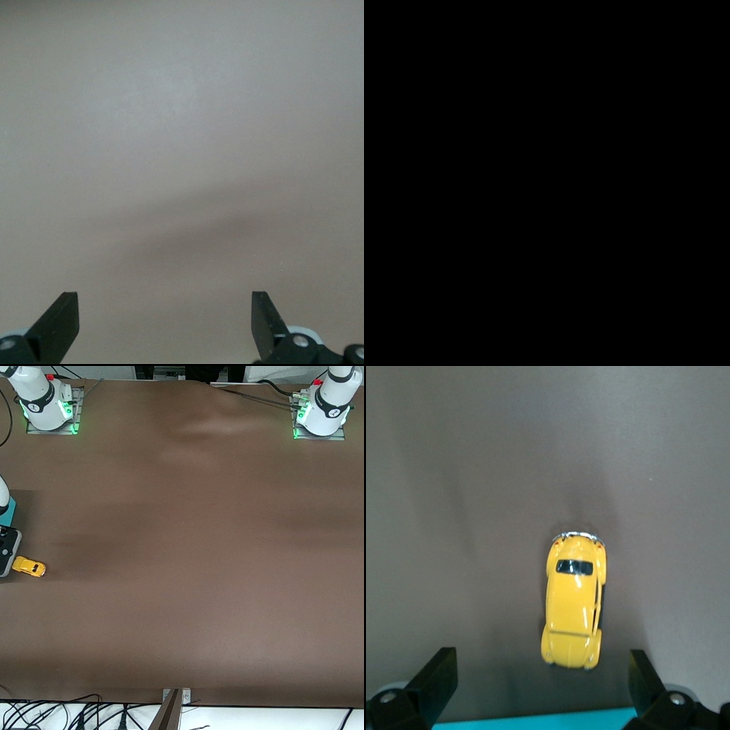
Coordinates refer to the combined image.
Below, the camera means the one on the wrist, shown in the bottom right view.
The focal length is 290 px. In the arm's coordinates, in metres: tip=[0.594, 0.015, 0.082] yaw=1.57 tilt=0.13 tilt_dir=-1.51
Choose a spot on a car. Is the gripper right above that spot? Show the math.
Car: at (575, 602)
Spot straight below the gripper: (558, 623)
Gap right in the picture ≈ 0.013 m
Gap up in the picture ≈ 0.016 m
Picture right, in the arm's axes = (cos(yaw), sin(yaw)) = (cos(1.57), sin(1.57)) = (0.001, 1.000)
Picture up, in the arm's axes = (-sin(yaw), cos(yaw)) = (-1.000, 0.001)
Move = gap right × picture right + gap up × picture up = 0.013 × (0.001, 1.000) + 0.016 × (-1.000, 0.001) = (-0.016, 0.013) m
New position = tip + move = (0.594, 0.015) + (-0.016, 0.013) = (0.578, 0.028) m
Length of the move = √((-0.016)² + 0.013²) = 0.021 m
Lined up (within 0.02 m)? 0.021 ≥ 0.02, so no
